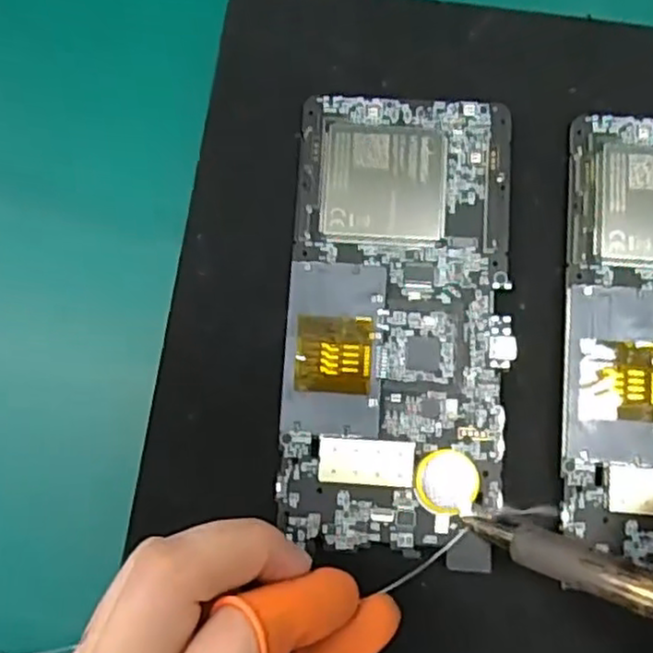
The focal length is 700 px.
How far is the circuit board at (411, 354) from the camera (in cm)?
23.1
